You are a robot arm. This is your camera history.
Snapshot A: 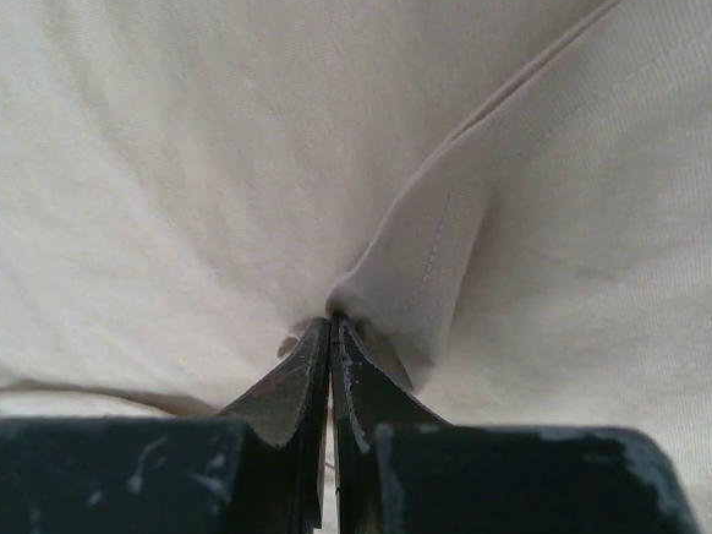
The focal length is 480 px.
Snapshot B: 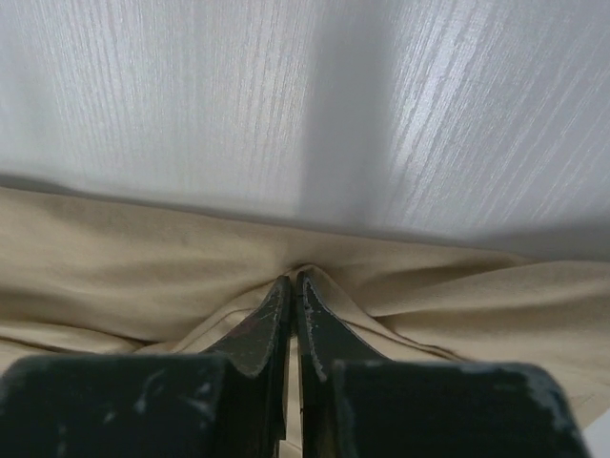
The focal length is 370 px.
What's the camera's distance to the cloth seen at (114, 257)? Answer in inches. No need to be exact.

6

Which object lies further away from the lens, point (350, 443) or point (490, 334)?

point (490, 334)

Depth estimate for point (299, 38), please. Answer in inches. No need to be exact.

4

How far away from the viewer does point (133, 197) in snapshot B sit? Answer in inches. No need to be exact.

6

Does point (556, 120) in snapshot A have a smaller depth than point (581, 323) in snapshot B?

Yes

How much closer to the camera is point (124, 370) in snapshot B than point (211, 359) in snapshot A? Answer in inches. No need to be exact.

6

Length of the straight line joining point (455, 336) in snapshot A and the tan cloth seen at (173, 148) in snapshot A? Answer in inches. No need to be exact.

4

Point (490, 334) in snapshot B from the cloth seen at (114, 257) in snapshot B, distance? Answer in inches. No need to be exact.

6

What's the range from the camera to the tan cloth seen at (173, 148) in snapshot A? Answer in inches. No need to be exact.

5

